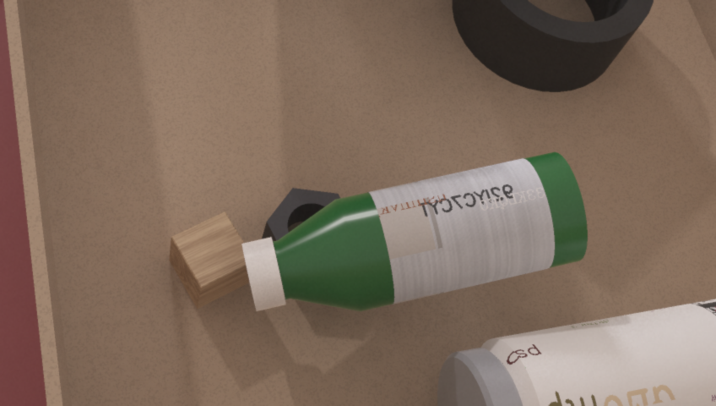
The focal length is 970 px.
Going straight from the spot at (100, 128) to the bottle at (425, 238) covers 0.180 m.
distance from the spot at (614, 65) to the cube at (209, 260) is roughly 0.276 m
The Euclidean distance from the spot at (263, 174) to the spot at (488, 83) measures 0.142 m.
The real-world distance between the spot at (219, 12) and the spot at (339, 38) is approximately 0.067 m.
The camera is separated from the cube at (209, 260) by 0.431 m.
